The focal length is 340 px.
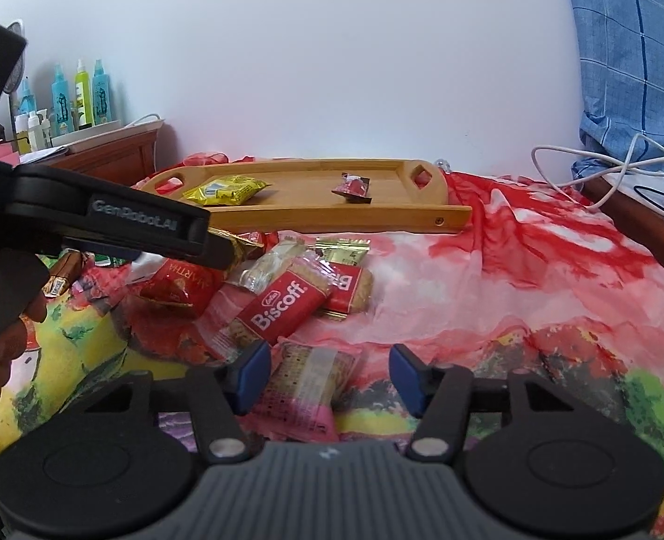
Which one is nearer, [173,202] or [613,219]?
[173,202]

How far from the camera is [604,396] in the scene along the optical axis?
0.142 meters

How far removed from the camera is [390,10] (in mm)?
545

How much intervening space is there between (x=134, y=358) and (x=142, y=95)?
82.4 cm

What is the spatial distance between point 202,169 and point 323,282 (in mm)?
411

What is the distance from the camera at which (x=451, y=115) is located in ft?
2.051

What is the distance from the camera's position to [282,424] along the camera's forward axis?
0.126 meters

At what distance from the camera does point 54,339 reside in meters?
0.196

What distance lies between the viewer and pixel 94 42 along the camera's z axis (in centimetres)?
66.0

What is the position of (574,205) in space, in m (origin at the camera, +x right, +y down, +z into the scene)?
(0.383, -0.099, 0.448)

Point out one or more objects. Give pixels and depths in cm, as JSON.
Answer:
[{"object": "small red sachet", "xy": [353, 186], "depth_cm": 36.3}, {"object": "wooden tray", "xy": [334, 218], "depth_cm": 31.3}, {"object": "pink-wrapped biscuit packet", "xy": [306, 386], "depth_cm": 15.0}, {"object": "yellow packet", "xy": [224, 190], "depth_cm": 37.1}]

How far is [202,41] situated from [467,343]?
81.7cm

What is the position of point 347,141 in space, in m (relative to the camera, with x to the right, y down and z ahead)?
(0.033, -0.268, 0.698)

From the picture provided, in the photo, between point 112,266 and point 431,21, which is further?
point 431,21

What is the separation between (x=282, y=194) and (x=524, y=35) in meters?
0.592

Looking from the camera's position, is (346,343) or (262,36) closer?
(346,343)

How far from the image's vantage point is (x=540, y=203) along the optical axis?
17.65 inches

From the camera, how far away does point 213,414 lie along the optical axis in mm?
68
